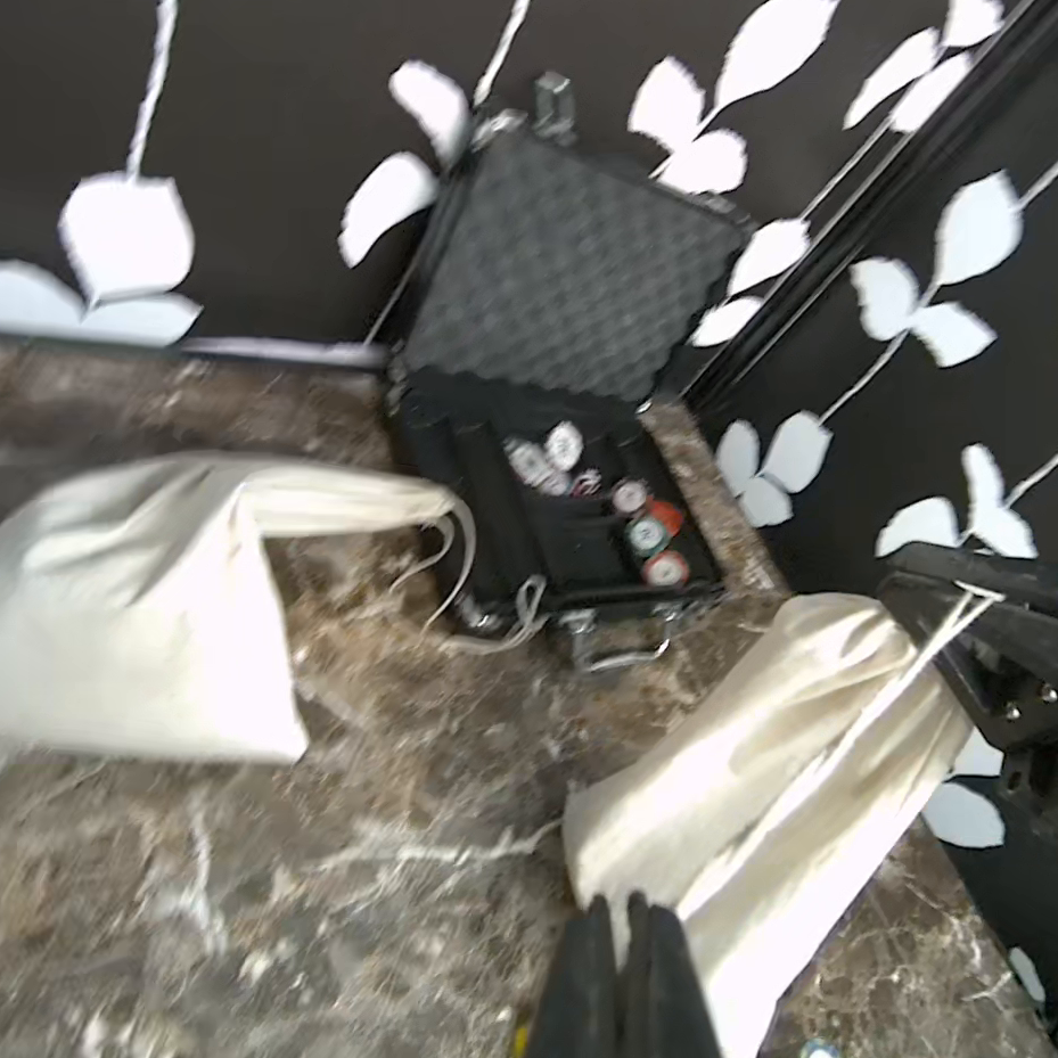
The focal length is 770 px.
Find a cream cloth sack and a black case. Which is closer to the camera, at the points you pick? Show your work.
Cream cloth sack: at (100, 638), depth ≈ 32.4 cm
Black case: at (564, 278), depth ≈ 64.4 cm
Comparison: 32.4 < 64.4
Answer: cream cloth sack
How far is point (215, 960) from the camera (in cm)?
36.3
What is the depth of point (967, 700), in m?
0.296
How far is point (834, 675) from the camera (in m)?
0.320
